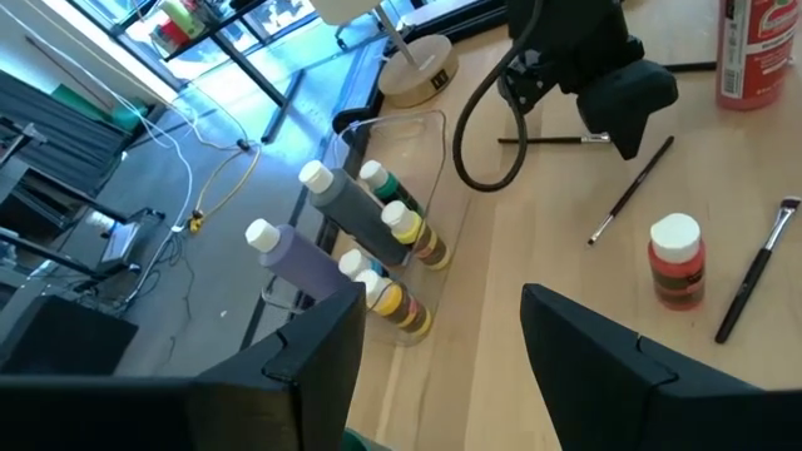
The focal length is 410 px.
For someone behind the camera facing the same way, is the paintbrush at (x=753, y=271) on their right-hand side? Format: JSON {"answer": "yes"}
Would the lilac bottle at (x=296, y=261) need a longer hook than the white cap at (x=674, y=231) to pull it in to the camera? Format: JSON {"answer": "yes"}
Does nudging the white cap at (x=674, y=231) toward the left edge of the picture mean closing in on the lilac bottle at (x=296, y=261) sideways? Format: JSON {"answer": "yes"}
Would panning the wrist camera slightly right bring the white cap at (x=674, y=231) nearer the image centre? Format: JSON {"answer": "yes"}
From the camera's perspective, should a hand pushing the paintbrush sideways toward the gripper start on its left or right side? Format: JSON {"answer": "right"}
